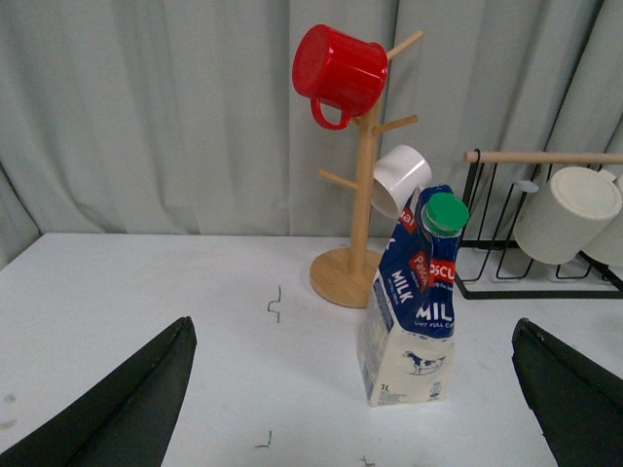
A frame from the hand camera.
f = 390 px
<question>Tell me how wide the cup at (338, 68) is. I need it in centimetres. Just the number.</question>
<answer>8.9</answer>
